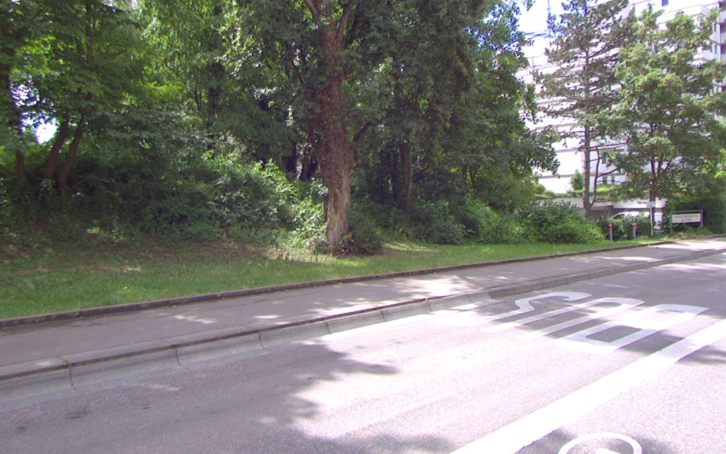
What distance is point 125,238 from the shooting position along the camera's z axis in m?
12.0

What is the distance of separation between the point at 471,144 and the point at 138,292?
17.4m

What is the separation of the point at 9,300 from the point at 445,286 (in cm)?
637

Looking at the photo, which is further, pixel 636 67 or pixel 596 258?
pixel 636 67

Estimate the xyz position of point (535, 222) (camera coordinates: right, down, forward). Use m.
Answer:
(6.53, -0.20, 22.63)

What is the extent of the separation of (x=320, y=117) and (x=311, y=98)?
21.4 inches

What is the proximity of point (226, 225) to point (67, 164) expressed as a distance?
13.6ft

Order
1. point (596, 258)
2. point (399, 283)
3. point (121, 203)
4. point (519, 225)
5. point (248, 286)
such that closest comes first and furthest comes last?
point (248, 286) < point (399, 283) < point (121, 203) < point (596, 258) < point (519, 225)

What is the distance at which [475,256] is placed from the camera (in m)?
13.2

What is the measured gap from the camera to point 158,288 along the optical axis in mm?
7972

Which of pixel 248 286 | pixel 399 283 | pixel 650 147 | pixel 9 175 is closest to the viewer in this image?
pixel 248 286

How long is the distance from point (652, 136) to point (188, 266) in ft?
69.0

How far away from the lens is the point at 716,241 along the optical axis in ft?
69.9

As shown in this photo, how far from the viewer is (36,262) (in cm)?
989

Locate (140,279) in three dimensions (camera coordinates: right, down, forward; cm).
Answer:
(-366, 83, 893)

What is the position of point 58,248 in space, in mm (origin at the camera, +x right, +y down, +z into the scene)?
(-6102, 429, 10710)

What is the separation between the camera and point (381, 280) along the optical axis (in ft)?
32.3

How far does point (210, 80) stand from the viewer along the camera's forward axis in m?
19.9

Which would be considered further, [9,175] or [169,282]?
[9,175]

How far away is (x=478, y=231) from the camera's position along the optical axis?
22.1 m

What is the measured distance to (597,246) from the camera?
677 inches

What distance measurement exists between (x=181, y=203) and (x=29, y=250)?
3.90 metres
